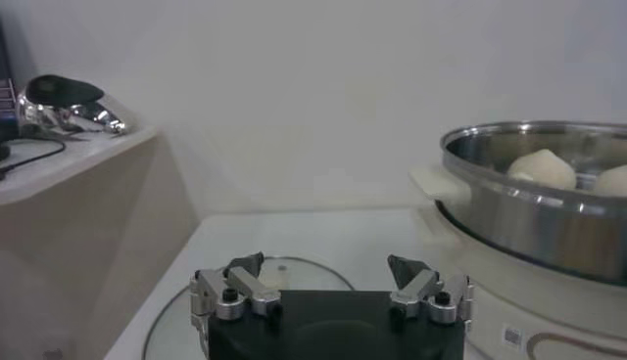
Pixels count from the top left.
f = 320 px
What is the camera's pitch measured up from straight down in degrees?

68

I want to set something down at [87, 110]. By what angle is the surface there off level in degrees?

82

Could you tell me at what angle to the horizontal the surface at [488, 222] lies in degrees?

87

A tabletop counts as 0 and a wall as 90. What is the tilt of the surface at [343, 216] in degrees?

0

